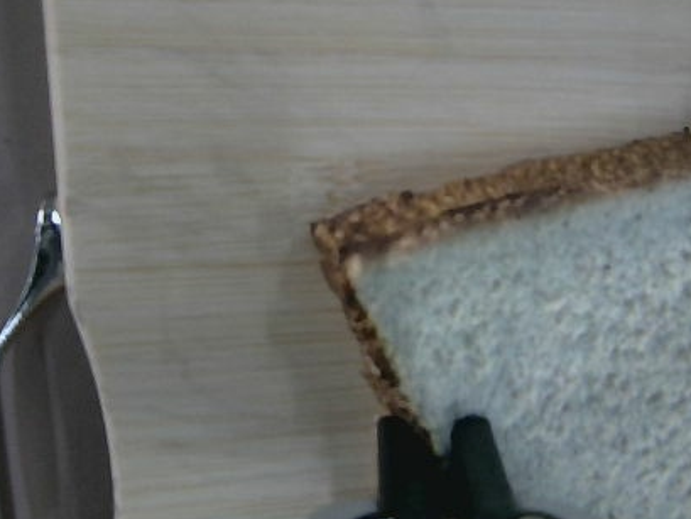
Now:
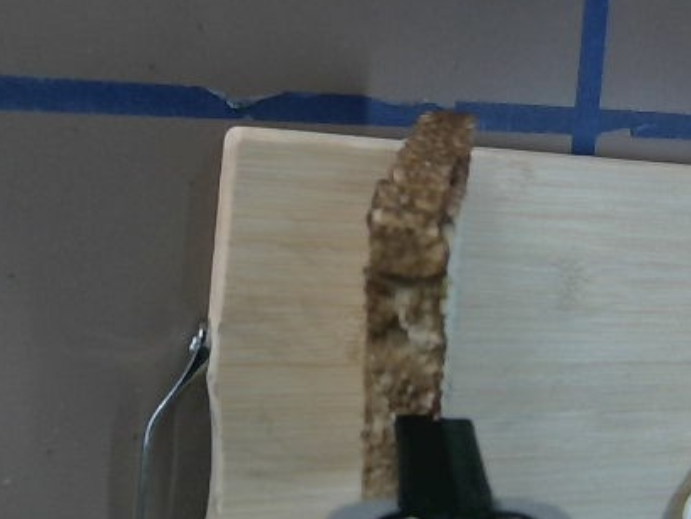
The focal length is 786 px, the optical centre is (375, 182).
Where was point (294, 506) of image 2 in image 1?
[244, 491]
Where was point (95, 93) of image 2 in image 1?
out of view
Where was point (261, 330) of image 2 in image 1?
[144, 207]
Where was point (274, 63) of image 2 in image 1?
out of view
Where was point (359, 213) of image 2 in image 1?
out of view
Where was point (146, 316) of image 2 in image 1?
out of view
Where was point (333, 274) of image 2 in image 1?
[268, 102]
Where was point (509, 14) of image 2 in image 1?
out of view
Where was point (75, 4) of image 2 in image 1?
out of view
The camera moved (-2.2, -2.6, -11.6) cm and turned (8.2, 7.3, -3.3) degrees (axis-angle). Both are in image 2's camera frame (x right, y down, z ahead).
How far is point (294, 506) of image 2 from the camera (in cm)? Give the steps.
Match in image 1: (244, 491)
Lens distortion: small
Without the rotation = (244, 491) rotated by (-8.2, -7.3, 3.3) degrees = (101, 631)
Parallax in x = 101 − 294 = -193 px
Pixels from centre = 101 − 375 = -274 px
Depth = (focal length × move right − pixels from centre × move ahead) / parallax = (786 × (-2.2) − (-274) × (-11.6)) / (-193) = (-1729.2 − 3178.4) / (-193) = -4907.6 / (-193) = 25.4 cm
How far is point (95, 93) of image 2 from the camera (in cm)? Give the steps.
Match in image 1: out of view, so can't triangulate
Estimated depth ≈ 23.4 cm
